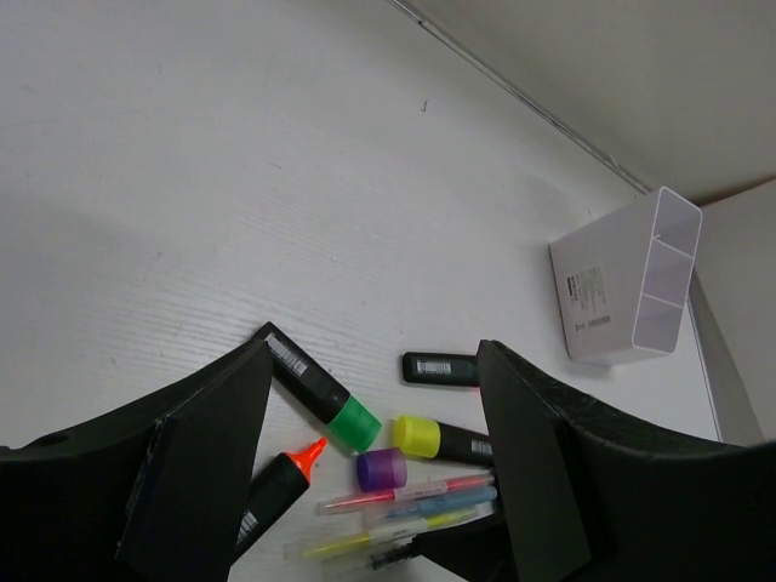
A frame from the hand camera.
(1) I'm curious how wide the white divided box at (623, 267) is. [cm]
Solution: 14.1 centimetres
(2) I'm curious how wide the purple cap at (381, 469) is. [cm]
Solution: 3.2 centimetres
(3) How far does the camera sit from the purple cap at (381, 469) (cm)?
Solution: 31.3 centimetres
(4) Estimate depth: the yellow highlighter at (389, 532). [cm]
Solution: 31.5 centimetres
(5) Estimate the distance that separates the yellow highlighter at (389, 532) and the purple cap at (381, 469). [cm]
Solution: 4.4 centimetres
(6) Estimate how far from the lens the white divided box at (623, 267) is. [cm]
Solution: 46.7 centimetres
